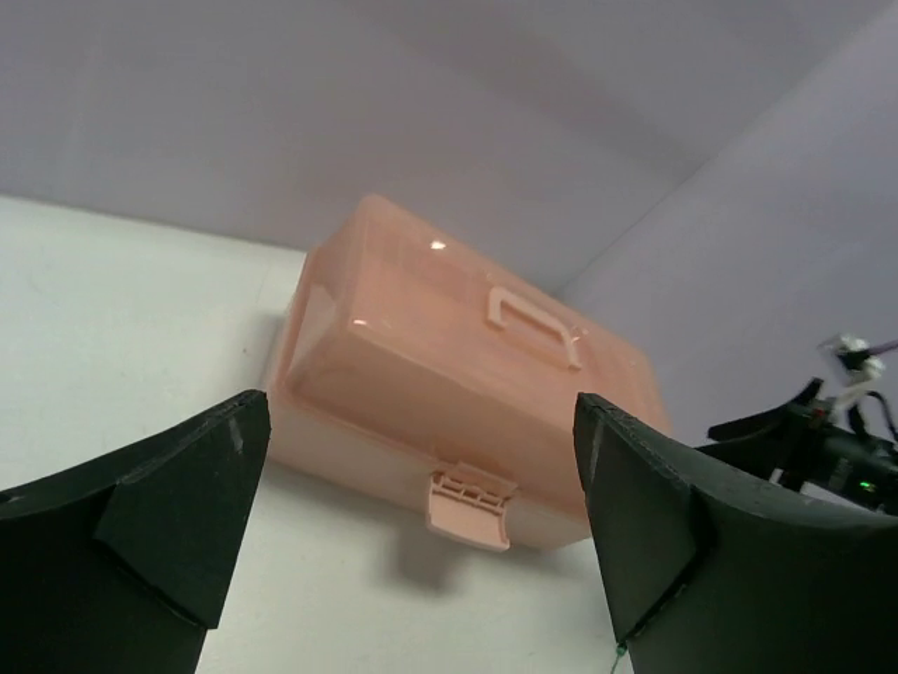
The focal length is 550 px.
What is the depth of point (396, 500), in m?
0.569
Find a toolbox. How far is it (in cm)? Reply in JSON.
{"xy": [449, 381], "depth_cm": 44.6}
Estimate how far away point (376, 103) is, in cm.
58.9
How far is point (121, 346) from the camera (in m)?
0.503
